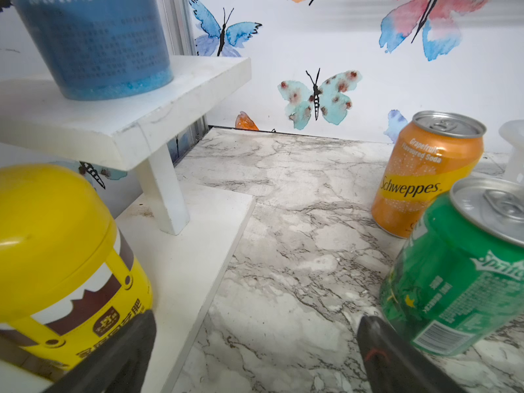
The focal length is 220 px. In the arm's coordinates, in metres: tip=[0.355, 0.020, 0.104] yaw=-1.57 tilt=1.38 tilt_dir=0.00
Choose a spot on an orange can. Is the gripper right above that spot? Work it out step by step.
Orange can: at (438, 149)
Going straight down, the gripper lands at: (257, 392)
Error right in the picture ≈ 0.153 m
Error up in the picture ≈ 0.125 m
Picture right, in the arm's axes = (cos(yaw), sin(yaw)) = (cos(-1.57), sin(-1.57)) = (0.001, -1.000)
Picture up, in the arm's axes = (-sin(yaw), cos(yaw)) = (1.000, 0.001)
Move = error right × picture right + error up × picture up = 0.153 × (0.001, -1.000) + 0.125 × (1.000, 0.001) = (0.125, -0.153) m
New position = tip + move = (0.355, 0.020) + (0.125, -0.153) = (0.480, -0.133) m
Length of the move = √(0.125² + (-0.153)²) = 0.198 m
Lined up (within 0.02 m)? 0.198 ≥ 0.02, so no
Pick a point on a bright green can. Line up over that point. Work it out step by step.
Bright green can: at (482, 258)
Going straight down, the gripper lands at: (257, 392)
Error right in the picture ≈ 0.113 m
Error up in the picture ≈ 0.025 m
Picture right, in the arm's axes = (cos(yaw), sin(yaw)) = (cos(-1.57), sin(-1.57)) = (0.001, -1.000)
Picture up, in the arm's axes = (-sin(yaw), cos(yaw)) = (1.000, 0.001)
Move = error right × picture right + error up × picture up = 0.113 × (0.001, -1.000) + 0.025 × (1.000, 0.001) = (0.025, -0.113) m
New position = tip + move = (0.355, 0.020) + (0.025, -0.113) = (0.380, -0.093) m
Length of the move = √(0.025² + (-0.113)²) = 0.116 m
Lined up already (within 0.02 m)? 0.116 ≥ 0.02, so no
